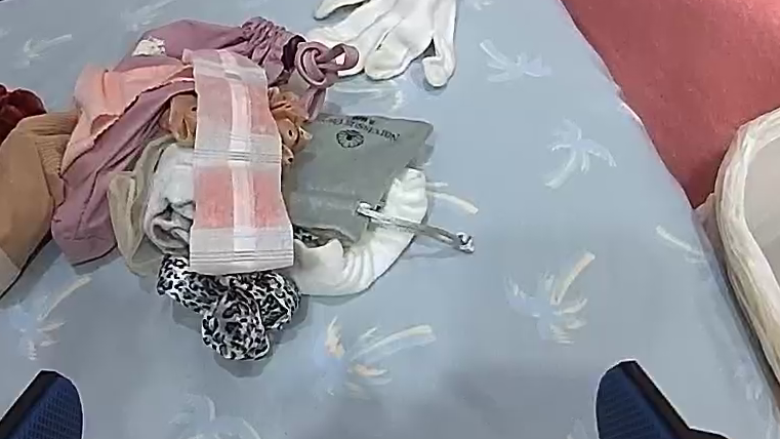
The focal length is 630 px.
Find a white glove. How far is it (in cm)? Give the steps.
Pixel: (403, 2)
Endpoints: (317, 6), (455, 23)
Apparent size = √((455 - 317)² + (23 - 6)²) = 139 px
Real size ≈ 9.6 cm
Distance = focal length × real size / apparent size = 630 × 9.6 / 139 = 43.5 cm
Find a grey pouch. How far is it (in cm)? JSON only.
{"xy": [352, 160], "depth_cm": 31.1}
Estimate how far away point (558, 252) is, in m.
0.291
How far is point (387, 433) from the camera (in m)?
0.241
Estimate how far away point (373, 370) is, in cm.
25.9
